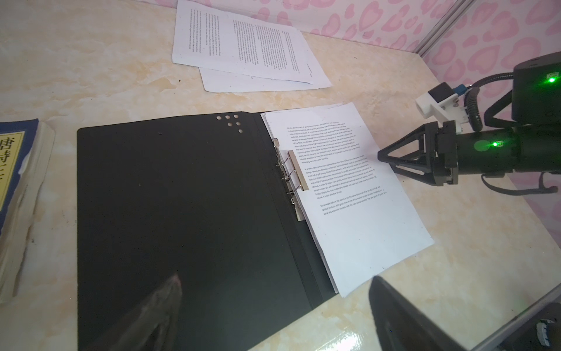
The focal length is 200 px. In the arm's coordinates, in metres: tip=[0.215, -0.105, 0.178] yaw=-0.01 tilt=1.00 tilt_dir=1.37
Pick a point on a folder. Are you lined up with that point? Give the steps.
Folder: at (190, 207)
Going straight down, the gripper lands at: (231, 291)
Gap right in the image ≈ -0.063 m
Gap up in the image ≈ 0.090 m
Image right, in the arm's axes = (cos(yaw), sin(yaw)) = (cos(-0.01), sin(-0.01)) = (1.000, -0.010)
Image up, in the arm's axes = (-sin(yaw), cos(yaw)) = (0.010, 1.000)
Move = gap right × image right + gap up × image up = -0.063 × (1.000, -0.010) + 0.090 × (0.010, 1.000) = (-0.062, 0.091) m
Goal = tip + move = (0.215, -0.105) + (-0.062, 0.091) = (0.153, -0.014) m
Length of the move = √((-0.062)² + 0.091²) = 0.110 m
Lined up (within 0.02 m)? 0.110 ≥ 0.02, so no
